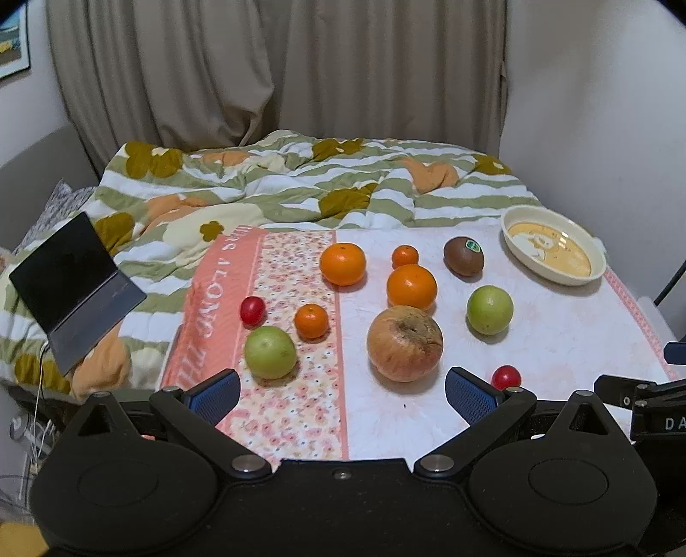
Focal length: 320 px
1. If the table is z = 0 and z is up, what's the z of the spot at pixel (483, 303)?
roughly 0.042 meters
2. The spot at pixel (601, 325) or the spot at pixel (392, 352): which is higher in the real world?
the spot at pixel (392, 352)
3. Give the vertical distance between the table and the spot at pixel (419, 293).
roughly 0.036 meters
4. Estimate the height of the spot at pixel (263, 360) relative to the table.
roughly 0.035 meters
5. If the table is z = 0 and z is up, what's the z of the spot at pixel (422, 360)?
roughly 0.049 meters
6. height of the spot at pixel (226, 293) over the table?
roughly 0.000 meters
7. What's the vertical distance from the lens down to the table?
roughly 0.279 meters
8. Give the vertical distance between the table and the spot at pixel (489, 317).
roughly 0.036 meters
